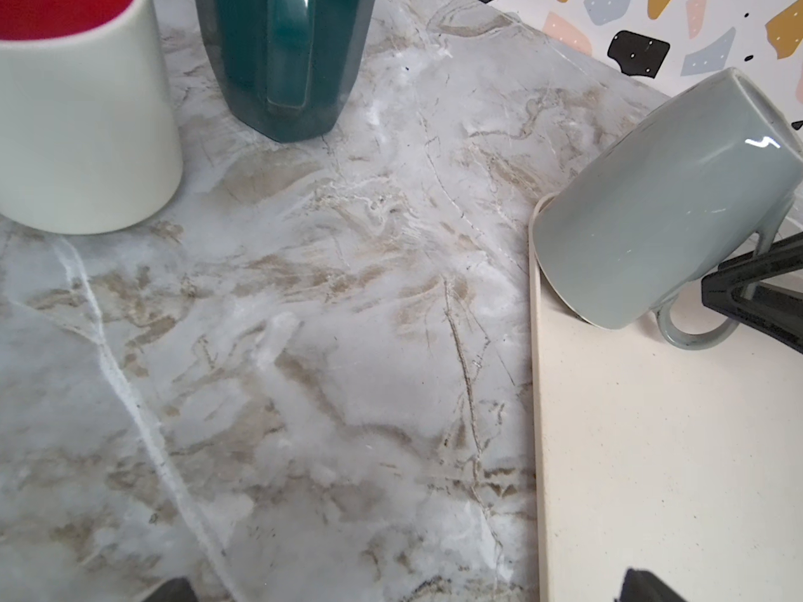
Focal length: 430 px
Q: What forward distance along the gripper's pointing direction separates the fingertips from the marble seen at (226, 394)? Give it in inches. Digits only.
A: 3.6
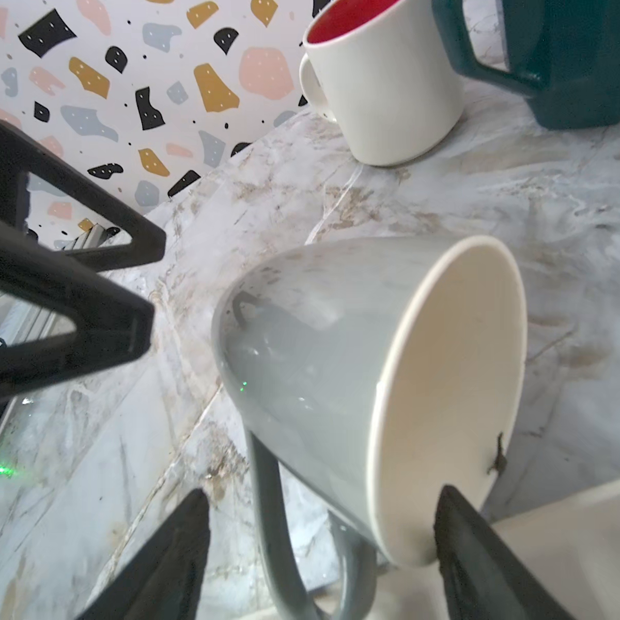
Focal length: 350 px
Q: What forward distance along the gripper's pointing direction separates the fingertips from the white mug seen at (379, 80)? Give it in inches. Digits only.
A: 6.3
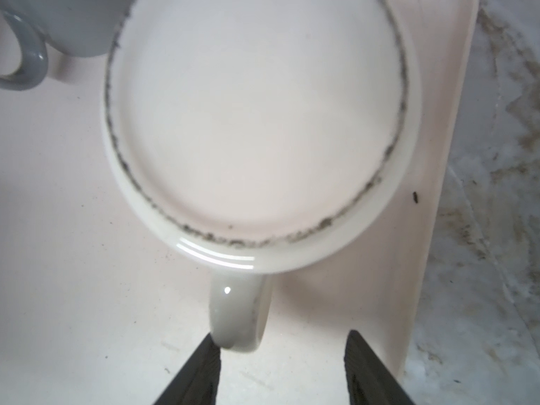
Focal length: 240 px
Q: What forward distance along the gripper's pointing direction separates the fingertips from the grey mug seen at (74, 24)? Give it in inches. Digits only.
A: 3.3
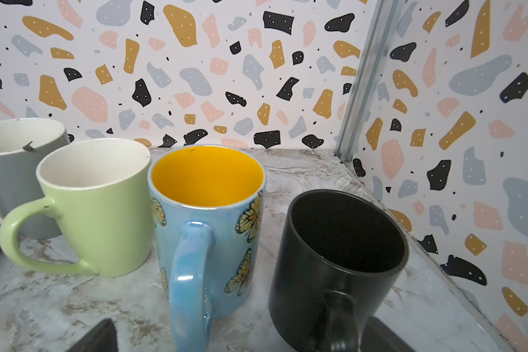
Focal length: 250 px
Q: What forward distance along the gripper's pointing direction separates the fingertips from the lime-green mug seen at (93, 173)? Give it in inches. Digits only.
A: 5.8
